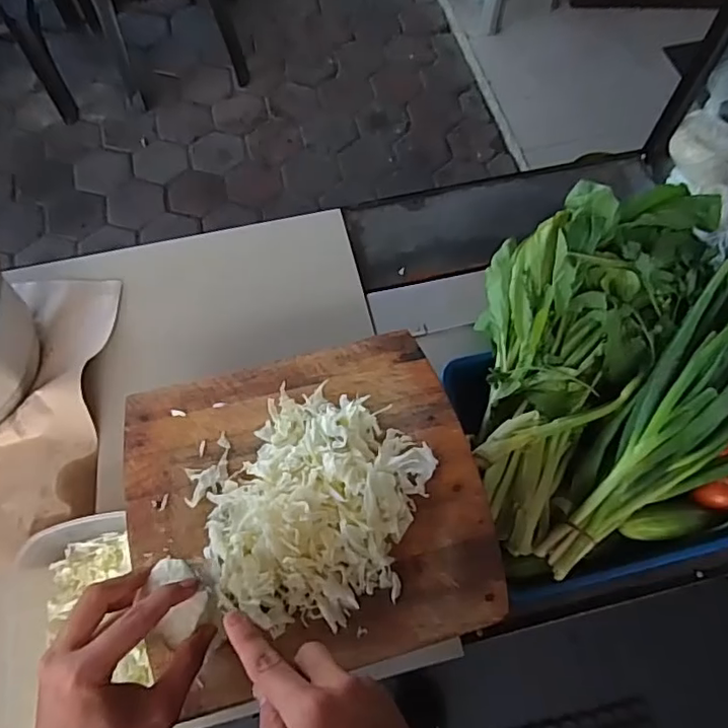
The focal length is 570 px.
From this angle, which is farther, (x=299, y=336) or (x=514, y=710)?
(x=514, y=710)

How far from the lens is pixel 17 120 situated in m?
2.177

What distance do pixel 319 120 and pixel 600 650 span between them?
1.926m

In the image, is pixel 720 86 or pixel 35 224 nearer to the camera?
pixel 720 86

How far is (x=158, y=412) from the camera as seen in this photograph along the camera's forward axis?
0.538 meters

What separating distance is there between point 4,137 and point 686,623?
8.634ft

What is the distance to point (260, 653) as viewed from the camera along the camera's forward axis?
34.5 cm

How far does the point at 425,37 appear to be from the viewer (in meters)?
2.383

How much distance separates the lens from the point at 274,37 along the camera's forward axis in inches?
93.43

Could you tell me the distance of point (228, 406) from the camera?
54.2cm

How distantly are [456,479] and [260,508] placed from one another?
173 millimetres

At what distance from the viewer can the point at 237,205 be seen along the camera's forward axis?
1984 millimetres

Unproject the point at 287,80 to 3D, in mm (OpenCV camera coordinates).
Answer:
(-299, -1096, 2259)

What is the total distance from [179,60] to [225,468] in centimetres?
229.8

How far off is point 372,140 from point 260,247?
1.493 m

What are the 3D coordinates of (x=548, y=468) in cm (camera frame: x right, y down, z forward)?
(18.6, 10.7, 57.4)

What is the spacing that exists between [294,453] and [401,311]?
0.316 metres

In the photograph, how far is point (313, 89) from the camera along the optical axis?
7.301ft

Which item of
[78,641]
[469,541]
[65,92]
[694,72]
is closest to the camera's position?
[78,641]

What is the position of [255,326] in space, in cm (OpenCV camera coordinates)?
(-14.6, -4.8, 76.6)

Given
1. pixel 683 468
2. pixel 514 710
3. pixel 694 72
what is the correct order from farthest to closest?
pixel 514 710, pixel 694 72, pixel 683 468

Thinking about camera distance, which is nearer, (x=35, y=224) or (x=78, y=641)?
(x=78, y=641)

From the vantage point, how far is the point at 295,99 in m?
2.214
